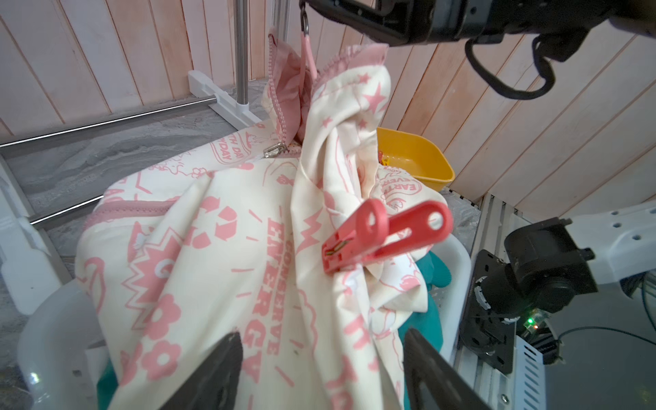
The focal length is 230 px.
Query: Pick the nearer of the cream pink-printed hooded jacket near 220,270 and point 549,188.
Result: The cream pink-printed hooded jacket near 220,270.
Query: How far is point 428,126 from where the picture was taken?
Result: 24 inches.
Query: Figure out whether point 551,273 or point 438,158 is nearer the camera.
Result: Point 551,273.
Query: From the camera's point of view, is point 57,159 more than 10 inches away? Write 1 for yes and 0 for no.
Result: 1
Query: what is distance of point 211,392 to the camera
Result: 3 inches.
Query: What depth does the camera see point 503,218 at?
Result: 21 inches.
